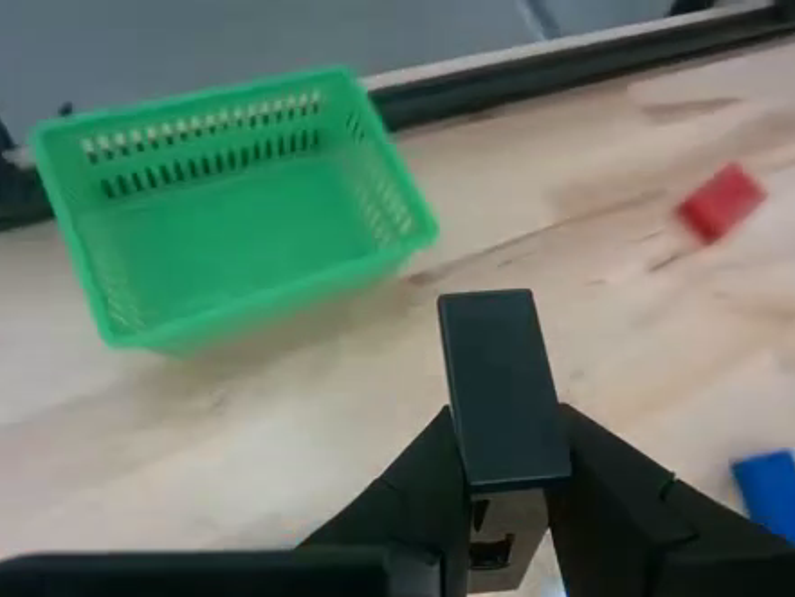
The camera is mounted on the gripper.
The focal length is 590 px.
**Which vertical rule-of-thirds line is the bin @ (x=229, y=208) farther from: left or right?**
right

**If the bin @ (x=229, y=208) is the target, which direction of camera turn would worsen the aim, right or left?**
right

